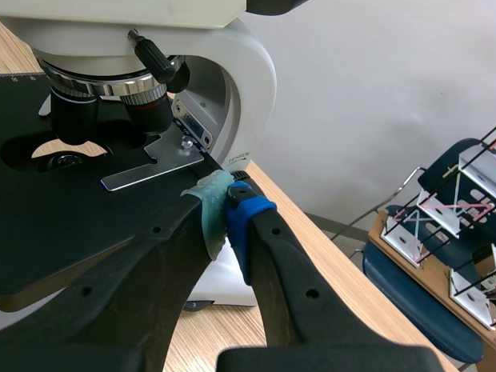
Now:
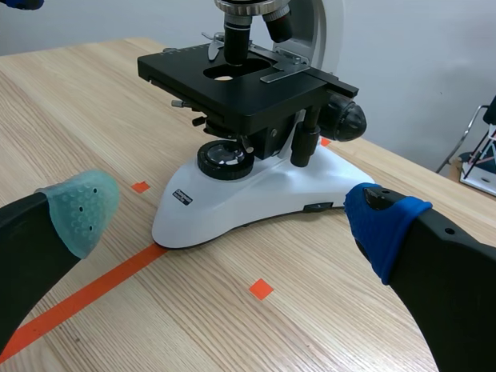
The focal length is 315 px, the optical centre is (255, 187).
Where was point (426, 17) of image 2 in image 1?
[396, 64]
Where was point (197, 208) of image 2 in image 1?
out of view
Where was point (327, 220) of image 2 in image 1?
[202, 317]
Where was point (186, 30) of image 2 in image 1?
out of view
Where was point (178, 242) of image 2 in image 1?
out of view
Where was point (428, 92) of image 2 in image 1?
[378, 137]
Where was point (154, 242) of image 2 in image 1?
out of view
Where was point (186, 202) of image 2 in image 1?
out of view
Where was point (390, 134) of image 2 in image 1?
[332, 165]
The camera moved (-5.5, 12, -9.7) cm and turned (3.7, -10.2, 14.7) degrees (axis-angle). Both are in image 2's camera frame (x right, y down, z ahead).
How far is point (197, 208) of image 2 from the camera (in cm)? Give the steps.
Same point in image 1: out of view, so can't triangulate
Depth: about 33.1 cm
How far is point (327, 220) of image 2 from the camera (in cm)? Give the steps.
Same point in image 1: (202, 317)
Lens distortion: small
Corrected for the turn = (202, 317) rotated by (-3.7, 10.2, -14.7) degrees = (295, 343)
Parallax in y = 343 - 220 = 123 px
Pixels from centre = 343 - 187 = 156 px
Depth = (focal length * move down - pixels from centre * move ahead) / parallax = (315 * 12 - 156 * (-9.7)) / 123 = (3780 - (-1513.2)) / 123 = 5293.2 / 123 = 43.0 cm
